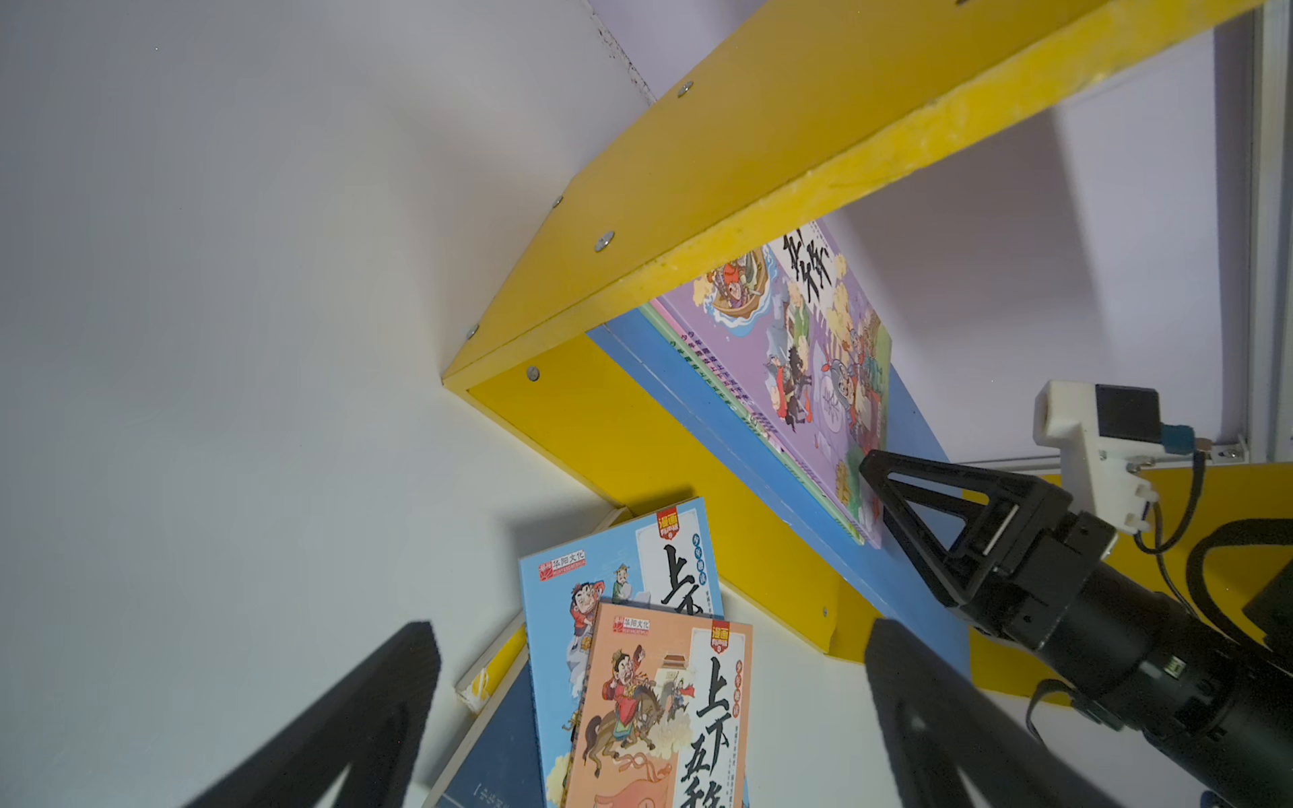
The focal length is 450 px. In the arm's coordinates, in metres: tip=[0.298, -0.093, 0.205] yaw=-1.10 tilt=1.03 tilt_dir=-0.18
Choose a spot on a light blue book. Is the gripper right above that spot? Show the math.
Light blue book: at (644, 562)
Where the gripper would land: (376, 578)
Error right in the image ≈ 0.169 m
Error up in the image ≈ 0.000 m
Image right, in the arm's axes = (cos(yaw), sin(yaw)) = (cos(-1.10), sin(-1.10)) = (0.454, -0.891)
Image up, in the arm's axes = (-sin(yaw), cos(yaw)) = (0.891, 0.454)
Move = error right · image right + error up · image up = 0.169 · (0.454, -0.891) + 0.000 · (0.891, 0.454) = (0.077, -0.151) m
Goal = tip + move = (0.298, -0.093) + (0.077, -0.151) = (0.375, -0.244) m
Length of the move = √(0.077² + (-0.151)²) = 0.169 m
Lined up (within 0.02 m)? 0.169 ≥ 0.02, so no
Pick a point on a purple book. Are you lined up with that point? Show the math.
Purple book: at (774, 324)
Where the gripper would land: (376, 578)
Error right in the image ≈ 0.136 m
Error up in the image ≈ 0.122 m
Image right, in the arm's axes = (cos(yaw), sin(yaw)) = (cos(-1.10), sin(-1.10)) = (0.454, -0.891)
Image up, in the arm's axes = (-sin(yaw), cos(yaw)) = (0.891, 0.454)
Move = error right · image right + error up · image up = 0.136 · (0.454, -0.891) + 0.122 · (0.891, 0.454) = (0.170, -0.066) m
Goal = tip + move = (0.298, -0.093) + (0.170, -0.066) = (0.468, -0.159) m
Length of the move = √(0.170² + (-0.066)²) = 0.182 m
Lined up (within 0.02 m)? 0.182 ≥ 0.02, so no
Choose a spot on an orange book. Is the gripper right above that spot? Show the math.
Orange book: at (667, 691)
Where the gripper would land: (376, 578)
Error right in the image ≈ 0.190 m
Error up in the image ≈ -0.082 m
Image right, in the arm's axes = (cos(yaw), sin(yaw)) = (cos(-1.10), sin(-1.10)) = (0.454, -0.891)
Image up, in the arm's axes = (-sin(yaw), cos(yaw)) = (0.891, 0.454)
Move = error right · image right + error up · image up = 0.190 · (0.454, -0.891) + (-0.082) · (0.891, 0.454) = (0.013, -0.207) m
Goal = tip + move = (0.298, -0.093) + (0.013, -0.207) = (0.311, -0.300) m
Length of the move = √(0.013² + (-0.207)²) = 0.207 m
Lined up (within 0.02 m)? 0.207 ≥ 0.02, so no
